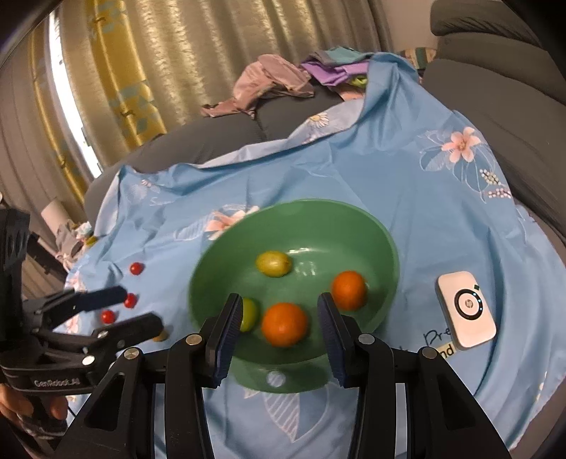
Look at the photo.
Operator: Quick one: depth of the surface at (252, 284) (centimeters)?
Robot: It's about 28.2 cm away.
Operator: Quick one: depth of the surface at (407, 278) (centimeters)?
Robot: It's about 23.0 cm away.
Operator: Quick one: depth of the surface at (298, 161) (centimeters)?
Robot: It's about 47.4 cm away.
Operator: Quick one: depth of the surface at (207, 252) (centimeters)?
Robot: It's about 24.3 cm away.
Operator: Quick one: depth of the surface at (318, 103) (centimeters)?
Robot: It's about 55.9 cm away.
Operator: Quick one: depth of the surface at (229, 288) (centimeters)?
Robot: It's about 26.5 cm away.
